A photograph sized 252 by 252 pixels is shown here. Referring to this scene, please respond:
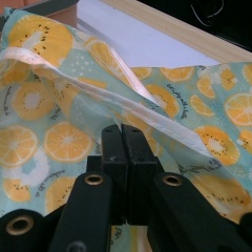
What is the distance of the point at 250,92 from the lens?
0.951 feet

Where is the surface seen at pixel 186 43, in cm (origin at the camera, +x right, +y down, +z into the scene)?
(9.3, -13.0, 37.4)

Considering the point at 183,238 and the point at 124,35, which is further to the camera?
the point at 124,35

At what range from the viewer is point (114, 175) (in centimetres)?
7.6

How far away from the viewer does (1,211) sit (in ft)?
0.59

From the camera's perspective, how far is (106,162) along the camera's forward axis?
0.07 meters

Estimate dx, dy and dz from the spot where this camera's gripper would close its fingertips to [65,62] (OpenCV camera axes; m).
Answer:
(-0.029, -0.043, 0.016)

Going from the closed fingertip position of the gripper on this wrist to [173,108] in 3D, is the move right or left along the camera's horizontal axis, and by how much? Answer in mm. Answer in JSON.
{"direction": "right", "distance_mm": 59}

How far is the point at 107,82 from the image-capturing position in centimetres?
13.1

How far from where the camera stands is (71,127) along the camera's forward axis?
0.793 ft

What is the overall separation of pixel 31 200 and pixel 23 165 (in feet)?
0.12

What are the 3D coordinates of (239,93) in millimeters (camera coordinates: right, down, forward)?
(134, -38, 290)

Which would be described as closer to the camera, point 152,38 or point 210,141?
point 210,141

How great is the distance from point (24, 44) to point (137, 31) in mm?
276

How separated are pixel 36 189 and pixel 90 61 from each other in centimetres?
12.7

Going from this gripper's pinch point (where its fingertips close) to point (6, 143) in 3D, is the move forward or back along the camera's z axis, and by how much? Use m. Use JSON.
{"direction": "forward", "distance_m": 0.104}

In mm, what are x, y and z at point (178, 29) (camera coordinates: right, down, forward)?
(88, -162, 399)

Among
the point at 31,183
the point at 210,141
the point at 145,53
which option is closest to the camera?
the point at 31,183

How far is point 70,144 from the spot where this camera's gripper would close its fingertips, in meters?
0.13

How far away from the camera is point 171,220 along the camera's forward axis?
0.06 meters

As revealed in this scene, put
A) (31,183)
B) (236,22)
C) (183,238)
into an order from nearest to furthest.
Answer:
(183,238) < (31,183) < (236,22)

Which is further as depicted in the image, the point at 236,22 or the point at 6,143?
the point at 236,22

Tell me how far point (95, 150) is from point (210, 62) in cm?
21.2

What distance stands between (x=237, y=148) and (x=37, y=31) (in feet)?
0.70

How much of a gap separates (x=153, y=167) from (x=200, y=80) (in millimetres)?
248

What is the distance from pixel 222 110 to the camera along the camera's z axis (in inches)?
10.82

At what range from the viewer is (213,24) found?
160.2 centimetres
